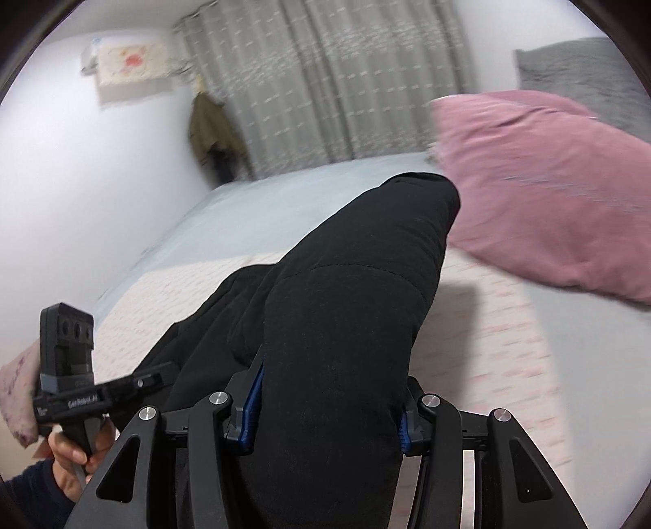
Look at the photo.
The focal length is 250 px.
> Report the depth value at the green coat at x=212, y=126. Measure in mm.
About 1837 millimetres
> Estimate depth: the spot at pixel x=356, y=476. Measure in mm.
About 62 millimetres
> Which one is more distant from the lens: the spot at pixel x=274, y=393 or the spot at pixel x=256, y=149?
The spot at pixel x=256, y=149
